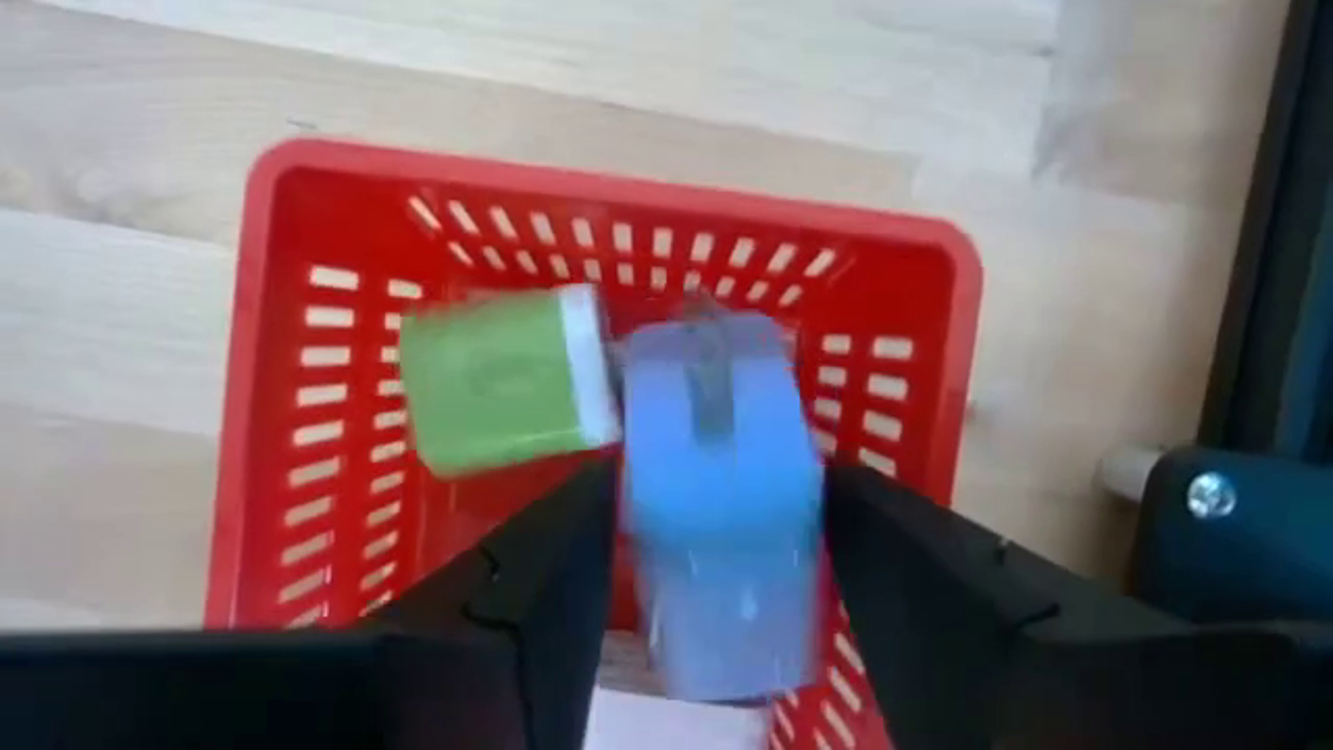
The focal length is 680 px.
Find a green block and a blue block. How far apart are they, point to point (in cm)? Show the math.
Green block: at (500, 380), depth: about 12.3 cm
Blue block: at (717, 459), depth: about 10.3 cm
Gap in the image plane: about 3.9 cm
Depth gap = 12.3 - 10.3 = 2.0 cm
Distance = sqrt(gap in the image plane^2 + depth gap^2) = sqrt(3.9^2 + 2.0^2) = 4.4 cm
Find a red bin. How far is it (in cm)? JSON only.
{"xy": [313, 313], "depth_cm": 11.5}
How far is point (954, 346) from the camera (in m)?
0.10
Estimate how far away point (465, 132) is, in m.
0.16
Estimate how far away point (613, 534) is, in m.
0.10
